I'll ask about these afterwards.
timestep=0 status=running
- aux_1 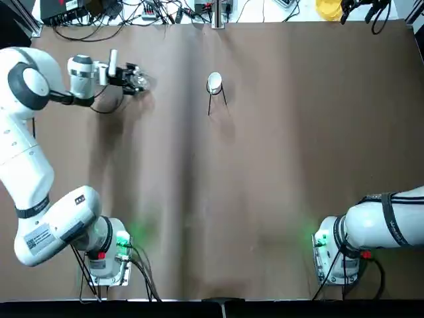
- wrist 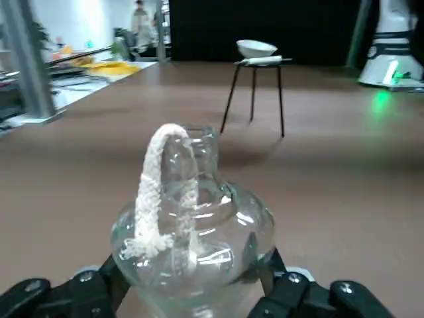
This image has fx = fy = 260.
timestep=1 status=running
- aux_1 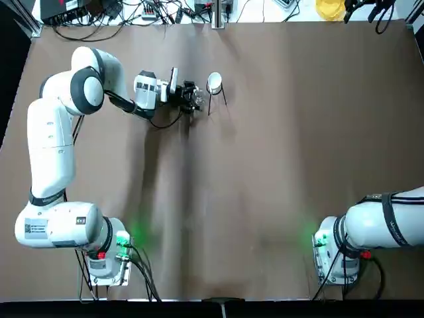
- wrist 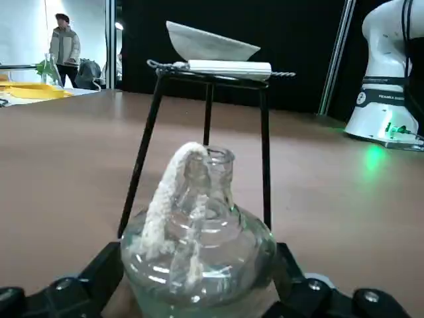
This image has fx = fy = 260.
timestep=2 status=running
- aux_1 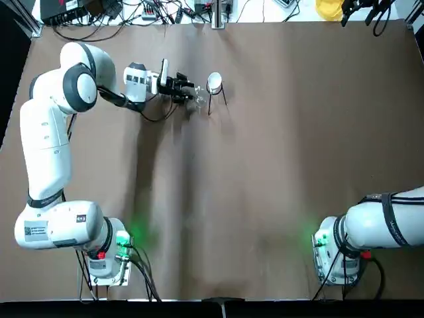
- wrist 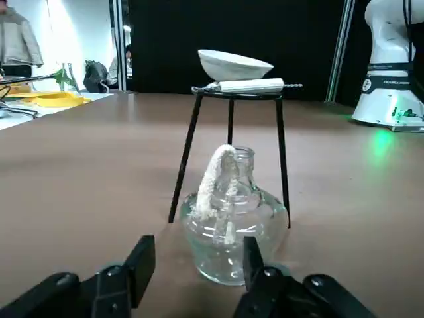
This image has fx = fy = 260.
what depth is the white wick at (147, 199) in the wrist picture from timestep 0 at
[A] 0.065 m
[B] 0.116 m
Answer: B
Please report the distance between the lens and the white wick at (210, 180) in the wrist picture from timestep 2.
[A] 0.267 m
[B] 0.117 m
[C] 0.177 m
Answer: C
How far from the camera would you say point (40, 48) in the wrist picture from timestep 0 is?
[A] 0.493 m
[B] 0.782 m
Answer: A
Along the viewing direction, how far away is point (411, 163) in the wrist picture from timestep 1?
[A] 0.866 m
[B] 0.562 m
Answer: B
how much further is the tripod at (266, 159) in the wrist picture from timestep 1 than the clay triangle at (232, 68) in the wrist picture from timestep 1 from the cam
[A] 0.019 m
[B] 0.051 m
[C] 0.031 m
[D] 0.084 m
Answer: C
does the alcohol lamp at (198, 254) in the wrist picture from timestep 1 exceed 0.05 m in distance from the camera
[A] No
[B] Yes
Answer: B
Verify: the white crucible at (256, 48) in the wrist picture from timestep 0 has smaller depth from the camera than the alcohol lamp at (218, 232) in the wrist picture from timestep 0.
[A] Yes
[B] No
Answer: B
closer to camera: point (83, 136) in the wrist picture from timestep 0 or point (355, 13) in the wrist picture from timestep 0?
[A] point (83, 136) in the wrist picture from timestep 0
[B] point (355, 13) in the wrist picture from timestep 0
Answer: A
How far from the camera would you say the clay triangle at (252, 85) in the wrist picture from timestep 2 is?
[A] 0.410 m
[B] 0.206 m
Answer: B
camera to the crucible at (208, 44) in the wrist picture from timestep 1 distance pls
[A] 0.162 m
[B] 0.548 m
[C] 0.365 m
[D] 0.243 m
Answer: A
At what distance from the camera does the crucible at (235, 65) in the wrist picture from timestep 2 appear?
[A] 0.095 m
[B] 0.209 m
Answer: B
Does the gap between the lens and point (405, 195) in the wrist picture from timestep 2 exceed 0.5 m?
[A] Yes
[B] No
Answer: B
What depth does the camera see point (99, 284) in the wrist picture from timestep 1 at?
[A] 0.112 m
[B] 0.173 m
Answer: A
